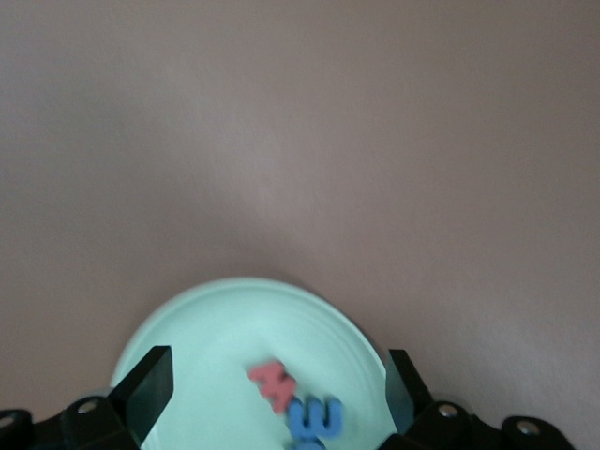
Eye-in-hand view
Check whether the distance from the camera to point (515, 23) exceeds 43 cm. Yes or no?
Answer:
no
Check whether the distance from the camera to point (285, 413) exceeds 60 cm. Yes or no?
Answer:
no
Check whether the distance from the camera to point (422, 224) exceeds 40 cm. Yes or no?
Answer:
no
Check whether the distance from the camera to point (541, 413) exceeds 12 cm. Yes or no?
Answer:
yes
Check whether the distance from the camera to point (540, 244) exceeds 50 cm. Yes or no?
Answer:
no
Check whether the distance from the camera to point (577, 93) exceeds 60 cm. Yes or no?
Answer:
no
